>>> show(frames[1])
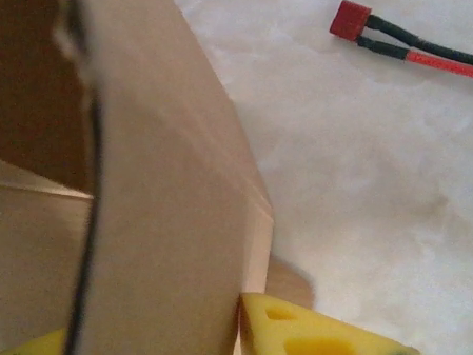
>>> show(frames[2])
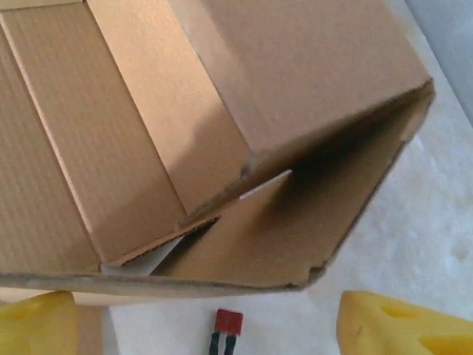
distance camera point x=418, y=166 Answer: 12.4 inches or so.
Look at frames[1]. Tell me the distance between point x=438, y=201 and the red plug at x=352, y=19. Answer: approx 2.9 inches
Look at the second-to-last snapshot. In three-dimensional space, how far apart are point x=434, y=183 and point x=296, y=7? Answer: 3.5 inches or so.
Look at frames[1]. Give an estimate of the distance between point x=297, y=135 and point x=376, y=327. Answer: About 3.0 inches.
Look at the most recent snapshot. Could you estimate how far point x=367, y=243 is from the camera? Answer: That's 10.7 inches.
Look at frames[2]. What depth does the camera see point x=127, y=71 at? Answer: Roughly 8.6 inches.
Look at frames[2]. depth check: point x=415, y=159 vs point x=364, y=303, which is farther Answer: That's point x=415, y=159.
